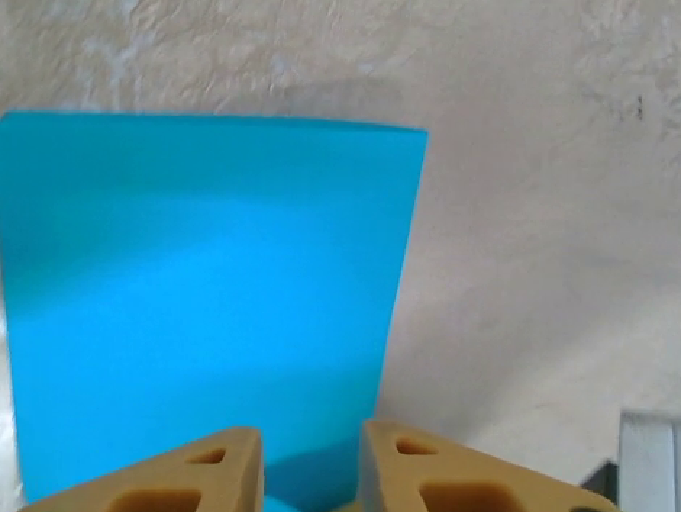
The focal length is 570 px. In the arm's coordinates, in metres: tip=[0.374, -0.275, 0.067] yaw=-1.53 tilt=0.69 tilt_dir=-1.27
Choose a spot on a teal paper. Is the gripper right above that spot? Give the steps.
Teal paper: at (202, 266)
Where the gripper would land: (175, 341)
Offset right in the image: about 0.007 m
Offset up in the image: about 0.017 m
Image right, in the arm's axes = (cos(yaw), sin(yaw)) = (cos(-1.53), sin(-1.53)) = (0.041, -0.999)
Image up, in the arm's axes = (-sin(yaw), cos(yaw)) = (0.999, 0.041)
Move = offset right * image right + offset up * image up = 0.007 * (0.041, -0.999) + 0.017 * (0.999, 0.041) = (0.017, -0.006) m
Target = tip + move = (0.374, -0.275) + (0.017, -0.006) = (0.391, -0.281) m
Distance to move = sqrt(0.017^2 + (-0.006)^2) = 0.018 m
Lined up (within 0.02 m)? 0.018 < 0.02, so yes
